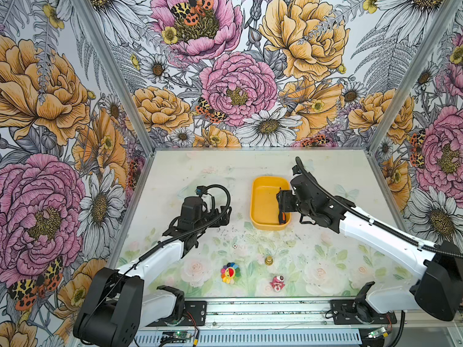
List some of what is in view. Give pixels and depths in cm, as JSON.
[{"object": "pink figurine toy", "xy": [277, 284], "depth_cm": 77.4}, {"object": "rainbow flower toy", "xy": [230, 272], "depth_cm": 82.5}]
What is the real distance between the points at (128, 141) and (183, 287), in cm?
68.8
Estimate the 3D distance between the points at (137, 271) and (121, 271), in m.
0.029
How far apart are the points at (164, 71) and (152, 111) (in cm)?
22.3
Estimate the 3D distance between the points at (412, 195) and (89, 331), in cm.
112.9
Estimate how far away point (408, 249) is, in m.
0.454
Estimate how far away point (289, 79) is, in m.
0.983
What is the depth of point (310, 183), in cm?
54.8
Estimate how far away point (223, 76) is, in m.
0.977
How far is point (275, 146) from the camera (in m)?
1.283
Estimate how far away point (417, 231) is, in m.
0.951
